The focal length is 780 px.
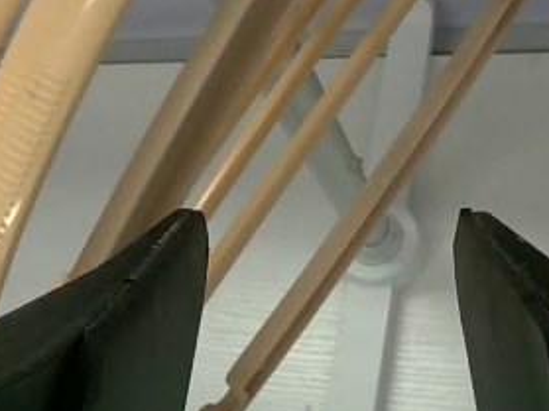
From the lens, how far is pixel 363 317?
0.480 meters

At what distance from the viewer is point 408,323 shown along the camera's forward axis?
48.9 cm

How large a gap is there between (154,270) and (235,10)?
0.062 metres

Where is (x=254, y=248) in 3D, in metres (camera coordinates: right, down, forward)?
(-0.013, 0.029, 0.545)

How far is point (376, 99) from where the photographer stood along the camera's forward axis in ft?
1.807

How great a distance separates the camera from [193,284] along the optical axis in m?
0.142

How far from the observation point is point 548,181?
491mm

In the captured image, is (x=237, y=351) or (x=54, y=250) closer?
(x=237, y=351)

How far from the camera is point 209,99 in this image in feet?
0.502

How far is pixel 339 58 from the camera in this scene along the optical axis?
1.900 ft

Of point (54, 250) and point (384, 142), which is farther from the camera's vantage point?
point (54, 250)

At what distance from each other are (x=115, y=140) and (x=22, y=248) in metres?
0.107

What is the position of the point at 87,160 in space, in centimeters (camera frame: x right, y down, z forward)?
(-14.7, -3.7, 62.2)

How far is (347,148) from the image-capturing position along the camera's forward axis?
0.365 meters

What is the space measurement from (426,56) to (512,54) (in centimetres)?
6.3

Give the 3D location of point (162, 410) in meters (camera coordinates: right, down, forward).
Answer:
(-0.016, 0.030, 0.120)

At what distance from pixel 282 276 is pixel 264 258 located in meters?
0.019

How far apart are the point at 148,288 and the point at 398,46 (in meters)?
0.458

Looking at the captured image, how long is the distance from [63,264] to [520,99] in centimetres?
35.2

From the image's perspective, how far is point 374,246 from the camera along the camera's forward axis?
1.539 feet
